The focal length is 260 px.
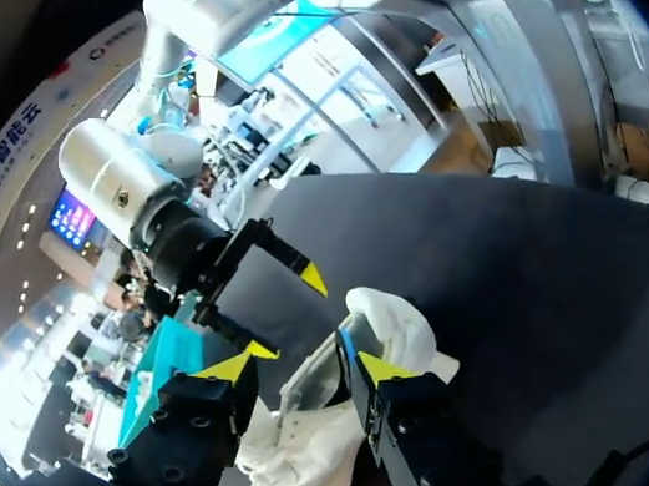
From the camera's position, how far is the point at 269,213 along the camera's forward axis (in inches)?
38.87

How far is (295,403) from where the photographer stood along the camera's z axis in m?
0.190

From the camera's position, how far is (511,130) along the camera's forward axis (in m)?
0.831

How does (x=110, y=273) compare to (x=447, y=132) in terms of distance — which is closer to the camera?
(x=447, y=132)

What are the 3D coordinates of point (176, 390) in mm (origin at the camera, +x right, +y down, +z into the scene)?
(-49, 49, 67)

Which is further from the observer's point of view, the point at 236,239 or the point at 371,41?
the point at 371,41

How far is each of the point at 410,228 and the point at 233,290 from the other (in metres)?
0.589

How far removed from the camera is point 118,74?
3.688m

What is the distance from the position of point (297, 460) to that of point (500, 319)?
0.734 feet

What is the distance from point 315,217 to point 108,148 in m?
0.500

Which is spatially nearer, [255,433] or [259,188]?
[255,433]

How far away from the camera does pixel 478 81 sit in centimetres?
71.6

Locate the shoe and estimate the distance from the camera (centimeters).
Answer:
[401,324], 17.6 centimeters

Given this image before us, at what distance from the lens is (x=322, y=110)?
1.485 metres

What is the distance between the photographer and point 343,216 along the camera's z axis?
1.822ft

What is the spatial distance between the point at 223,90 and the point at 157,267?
581.3 cm

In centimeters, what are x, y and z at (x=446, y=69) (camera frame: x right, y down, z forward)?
(49.0, -68.2, 78.8)

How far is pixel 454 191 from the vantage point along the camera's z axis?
0.356 meters
